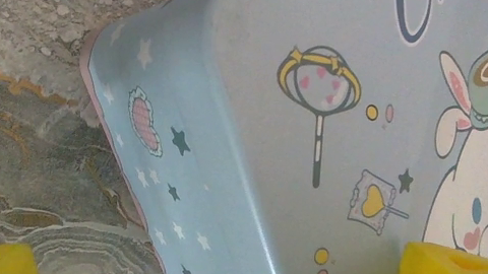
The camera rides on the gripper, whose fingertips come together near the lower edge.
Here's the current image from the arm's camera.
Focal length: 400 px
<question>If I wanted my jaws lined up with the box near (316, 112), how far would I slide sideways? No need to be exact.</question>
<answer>right: 0.02 m</answer>
